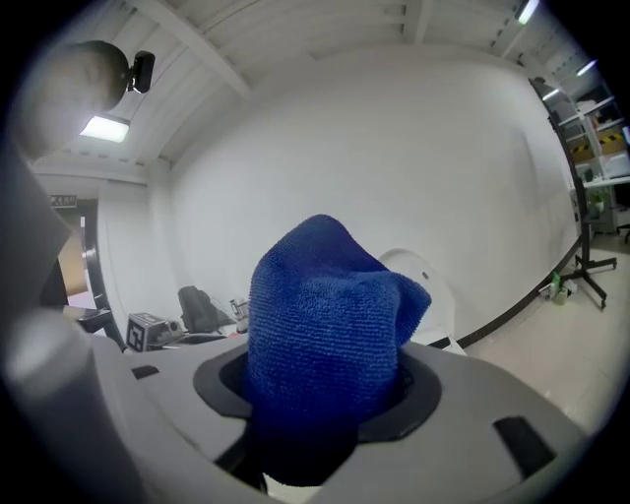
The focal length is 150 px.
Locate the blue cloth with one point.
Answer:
(325,316)

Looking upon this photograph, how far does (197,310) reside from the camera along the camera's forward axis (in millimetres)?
898

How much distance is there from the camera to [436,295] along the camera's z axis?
0.647m
